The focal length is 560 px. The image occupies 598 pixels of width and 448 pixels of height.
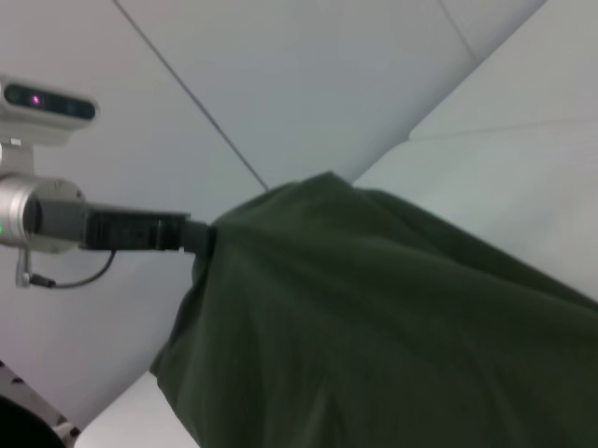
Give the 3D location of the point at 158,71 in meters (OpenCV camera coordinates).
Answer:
(-0.189, -0.202, 0.740)

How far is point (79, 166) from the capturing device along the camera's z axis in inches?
28.27

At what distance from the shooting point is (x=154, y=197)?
75.4 centimetres

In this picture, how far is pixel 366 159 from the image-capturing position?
2.795ft

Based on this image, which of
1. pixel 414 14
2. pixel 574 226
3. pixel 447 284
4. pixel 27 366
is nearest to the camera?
pixel 447 284

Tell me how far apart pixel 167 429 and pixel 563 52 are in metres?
0.628

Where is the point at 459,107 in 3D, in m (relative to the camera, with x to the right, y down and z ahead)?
(0.214, -0.165, 0.786)

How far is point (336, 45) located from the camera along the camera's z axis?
823 mm

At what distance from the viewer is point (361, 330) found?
1.179 ft

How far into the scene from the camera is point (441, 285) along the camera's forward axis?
0.357 m

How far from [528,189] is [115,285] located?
0.521 m

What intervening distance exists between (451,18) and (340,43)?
7.65 inches

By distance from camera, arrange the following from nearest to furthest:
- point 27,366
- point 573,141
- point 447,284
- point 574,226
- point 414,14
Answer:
point 447,284
point 574,226
point 573,141
point 27,366
point 414,14

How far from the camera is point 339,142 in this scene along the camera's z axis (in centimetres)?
83.7

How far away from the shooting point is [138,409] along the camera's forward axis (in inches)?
26.12

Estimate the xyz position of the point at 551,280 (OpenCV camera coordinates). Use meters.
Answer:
(0.159, 0.034, 0.367)

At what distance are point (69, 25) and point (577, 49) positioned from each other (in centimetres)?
61.1

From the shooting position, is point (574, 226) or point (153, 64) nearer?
point (574, 226)

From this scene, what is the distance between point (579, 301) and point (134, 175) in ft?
1.860

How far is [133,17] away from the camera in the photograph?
722mm

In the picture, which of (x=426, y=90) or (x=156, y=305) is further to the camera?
(x=426, y=90)

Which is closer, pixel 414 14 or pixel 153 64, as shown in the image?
pixel 153 64

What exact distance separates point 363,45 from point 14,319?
604 mm
